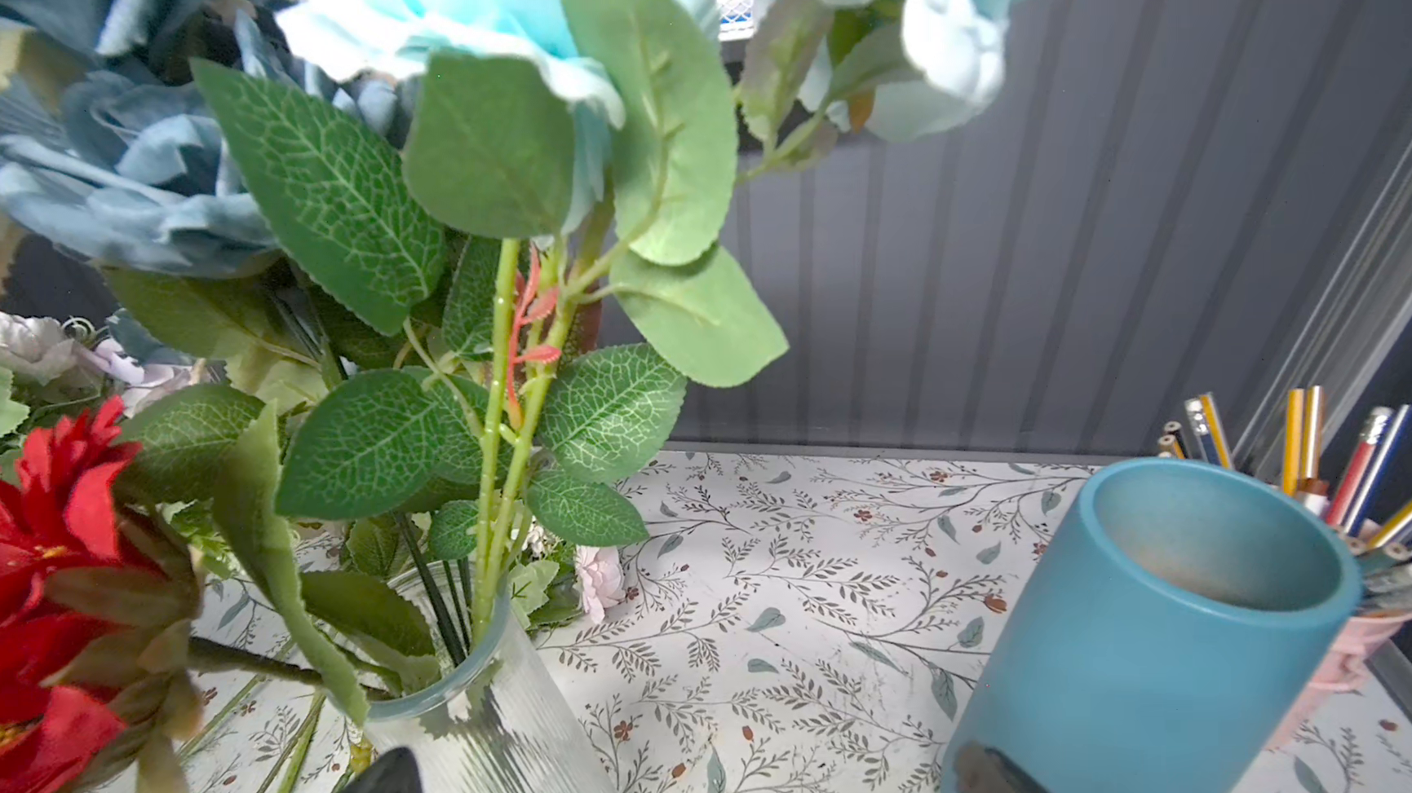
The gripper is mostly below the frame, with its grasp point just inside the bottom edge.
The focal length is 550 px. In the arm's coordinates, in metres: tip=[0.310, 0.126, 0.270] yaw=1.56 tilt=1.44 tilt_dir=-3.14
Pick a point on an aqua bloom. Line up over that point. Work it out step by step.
Aqua bloom: at (356, 32)
Where the gripper would land: below the picture
Offset right in the picture ≈ -0.047 m
Offset up in the picture ≈ 0.060 m
Picture right, in the arm's axes = (cos(yaw), sin(yaw)) = (cos(1.56), sin(1.56)) = (0.011, 1.000)
Picture up, in the arm's axes = (-sin(yaw), cos(yaw)) = (-1.000, 0.011)
Move = offset right · picture right + offset up · picture up = -0.047 · (0.011, 1.000) + 0.060 · (-1.000, 0.011) = (-0.061, -0.046) m
Goal = tip + move = (0.310, 0.126) + (-0.061, -0.046) = (0.249, 0.080) m
Length of the move = √((-0.061)² + (-0.046)²) = 0.076 m
Lined up already (within 0.02 m)? 0.076 ≥ 0.02, so no
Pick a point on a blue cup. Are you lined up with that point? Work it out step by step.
Blue cup: at (1188, 602)
Where the gripper would land: below the picture
Offset right in the picture ≈ 0.138 m
Offset up in the picture ≈ 0.062 m
Picture right, in the arm's axes = (cos(yaw), sin(yaw)) = (cos(1.56), sin(1.56)) = (0.011, 1.000)
Picture up, in the arm's axes = (-sin(yaw), cos(yaw)) = (-1.000, 0.011)
Move = offset right · picture right + offset up · picture up = 0.138 · (0.011, 1.000) + 0.062 · (-1.000, 0.011) = (-0.060, 0.139) m
Goal = tip + move = (0.310, 0.126) + (-0.060, 0.139) = (0.250, 0.265) m
Length of the move = √((-0.060)² + 0.139²) = 0.151 m
Lined up (within 0.02 m)? 0.151 ≥ 0.02, so no
